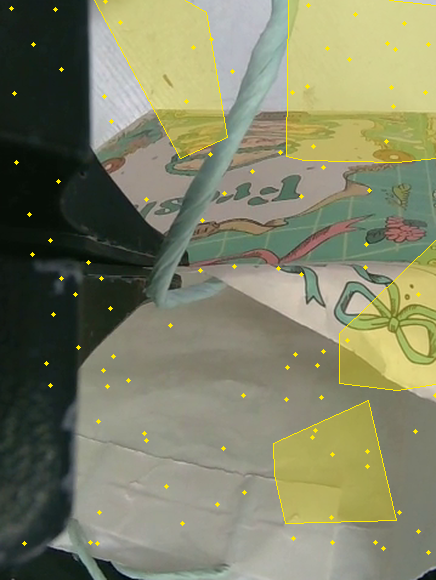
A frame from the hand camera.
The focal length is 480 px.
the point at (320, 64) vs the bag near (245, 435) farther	The point at (320, 64)
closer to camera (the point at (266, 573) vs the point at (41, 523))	The point at (41, 523)
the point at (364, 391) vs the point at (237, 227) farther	The point at (364, 391)
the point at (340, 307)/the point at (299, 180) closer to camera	The point at (340, 307)
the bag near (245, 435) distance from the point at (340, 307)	143 mm
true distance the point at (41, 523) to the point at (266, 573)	171 mm
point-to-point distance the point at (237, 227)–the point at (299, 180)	50 mm
